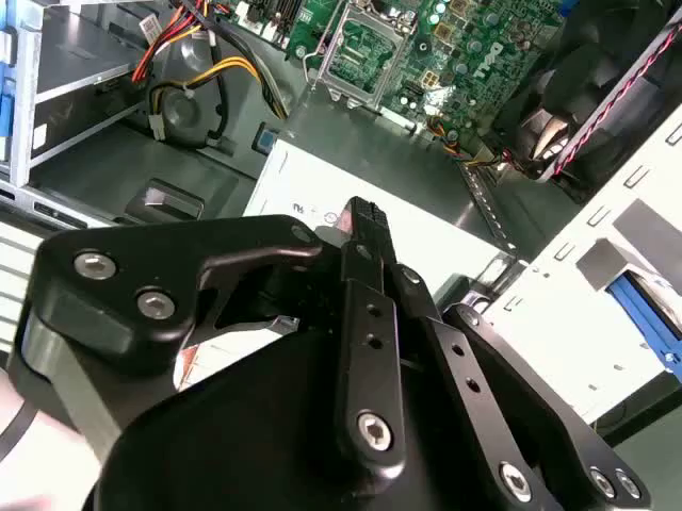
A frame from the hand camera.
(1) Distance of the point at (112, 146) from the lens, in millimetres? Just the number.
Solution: 306
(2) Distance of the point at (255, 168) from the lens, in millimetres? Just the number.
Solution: 363
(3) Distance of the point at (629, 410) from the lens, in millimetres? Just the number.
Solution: 1708
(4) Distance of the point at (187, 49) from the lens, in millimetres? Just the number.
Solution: 315
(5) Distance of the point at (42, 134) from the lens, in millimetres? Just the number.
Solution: 216
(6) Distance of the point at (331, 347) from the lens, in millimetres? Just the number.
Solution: 89
